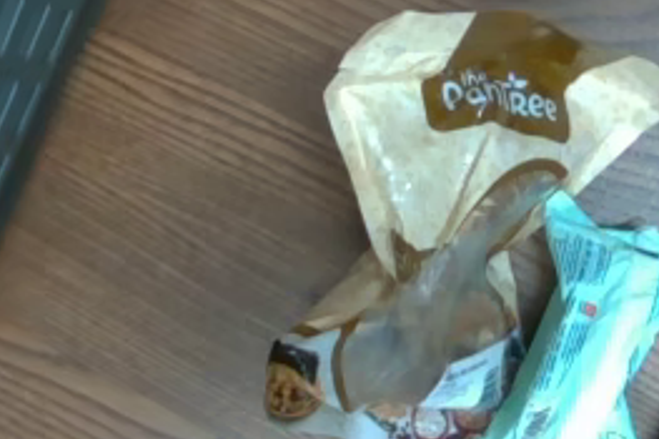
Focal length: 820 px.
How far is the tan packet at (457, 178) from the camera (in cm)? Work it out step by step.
Physical span ≈ 18.6 cm
Opposite edges: (293, 423), (558, 30)
Apparent span = √((558 - 293)² + (423 - 30)²) = 474 px
Distance from the camera = focal length × physical span / apparent span = 820 × 18.6 / 474 = 32.2 cm
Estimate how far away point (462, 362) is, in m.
0.333
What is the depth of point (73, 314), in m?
0.421
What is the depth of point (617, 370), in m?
0.325
